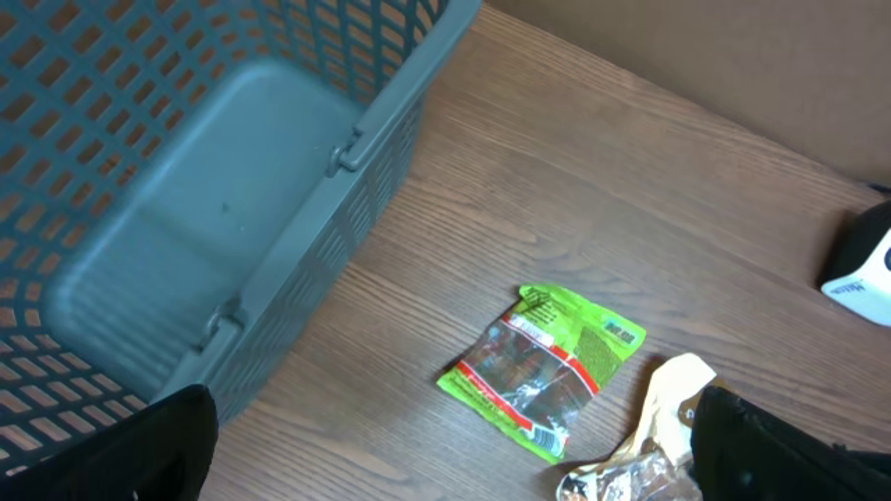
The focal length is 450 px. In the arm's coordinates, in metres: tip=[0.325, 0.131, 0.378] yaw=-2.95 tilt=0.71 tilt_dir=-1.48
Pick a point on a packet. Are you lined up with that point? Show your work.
Packet: pixel (549, 354)
Going straight down, the gripper lands at: (415, 376)
Gap right in the image ~ 0.129 m
Gap up in the image ~ 0.023 m
Image right, in the arm's axes = (cos(yaw), sin(yaw)) = (cos(-2.95), sin(-2.95)) = (-0.982, -0.190)
Image up, in the arm's axes = (-sin(yaw), cos(yaw)) = (0.190, -0.982)
Move = gap right * image right + gap up * image up = 0.129 * (-0.982, -0.190) + 0.023 * (0.190, -0.982) = (-0.122, -0.047) m
New position = tip + move = (0.325, 0.131) + (-0.122, -0.047) = (0.203, 0.084) m
Distance to move = sqrt((-0.122)**2 + (-0.047)**2) = 0.131 m
Lined up (within 0.02 m)? 0.131 >= 0.02, so no
